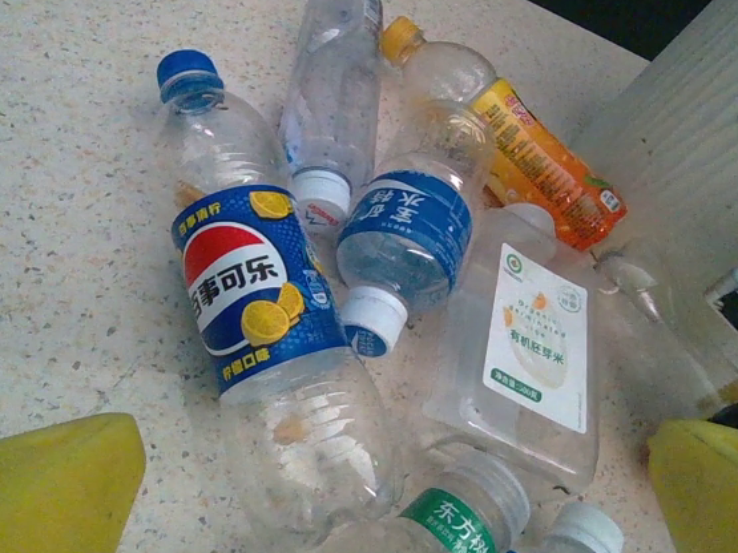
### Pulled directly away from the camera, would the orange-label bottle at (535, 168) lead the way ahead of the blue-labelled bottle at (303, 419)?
yes

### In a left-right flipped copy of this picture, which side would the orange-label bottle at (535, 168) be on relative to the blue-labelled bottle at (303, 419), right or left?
left

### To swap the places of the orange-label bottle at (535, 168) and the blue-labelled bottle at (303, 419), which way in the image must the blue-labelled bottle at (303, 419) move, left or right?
right

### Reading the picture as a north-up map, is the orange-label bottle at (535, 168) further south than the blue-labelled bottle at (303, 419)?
no

